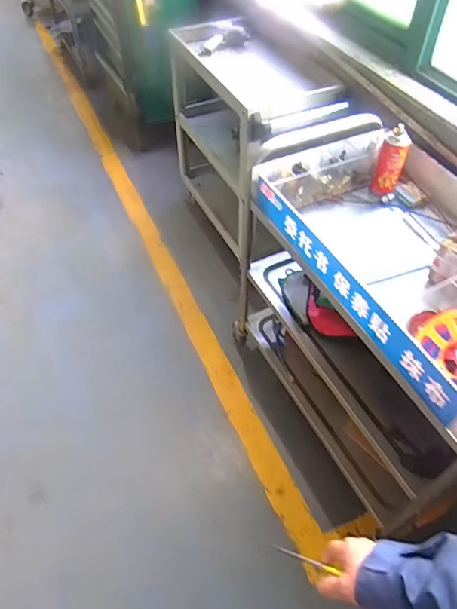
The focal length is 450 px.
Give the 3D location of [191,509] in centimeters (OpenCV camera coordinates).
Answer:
(-11.6, 63.7, 138.0)

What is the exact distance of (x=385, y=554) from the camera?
53.4cm

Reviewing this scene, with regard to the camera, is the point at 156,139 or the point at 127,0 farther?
the point at 156,139

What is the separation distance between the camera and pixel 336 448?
1.318m

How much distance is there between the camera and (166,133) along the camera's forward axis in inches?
97.60

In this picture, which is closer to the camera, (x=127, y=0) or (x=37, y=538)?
(x=37, y=538)

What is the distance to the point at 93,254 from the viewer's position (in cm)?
201.6

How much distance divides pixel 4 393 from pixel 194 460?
0.731 meters

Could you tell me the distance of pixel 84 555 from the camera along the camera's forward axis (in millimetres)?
1313

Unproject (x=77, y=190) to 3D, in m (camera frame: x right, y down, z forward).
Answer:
(-0.788, -0.595, 2.319)

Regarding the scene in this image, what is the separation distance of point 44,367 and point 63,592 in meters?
0.749

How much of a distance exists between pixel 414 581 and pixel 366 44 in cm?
150.3

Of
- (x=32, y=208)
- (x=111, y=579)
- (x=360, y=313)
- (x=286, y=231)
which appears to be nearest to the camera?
(x=360, y=313)

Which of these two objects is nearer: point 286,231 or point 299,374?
point 286,231

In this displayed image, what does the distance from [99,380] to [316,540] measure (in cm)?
91.2

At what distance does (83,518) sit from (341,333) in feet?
3.160

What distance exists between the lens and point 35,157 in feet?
8.257

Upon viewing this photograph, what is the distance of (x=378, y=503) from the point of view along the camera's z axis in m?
1.234

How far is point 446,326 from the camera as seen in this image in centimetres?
84.0

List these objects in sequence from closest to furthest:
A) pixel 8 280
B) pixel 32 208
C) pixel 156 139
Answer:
pixel 8 280 → pixel 32 208 → pixel 156 139

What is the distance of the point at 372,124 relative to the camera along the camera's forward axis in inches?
49.09

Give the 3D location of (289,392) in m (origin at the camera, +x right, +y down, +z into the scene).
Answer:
(0.198, 0.283, 1.435)

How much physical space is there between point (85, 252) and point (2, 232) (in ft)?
1.492
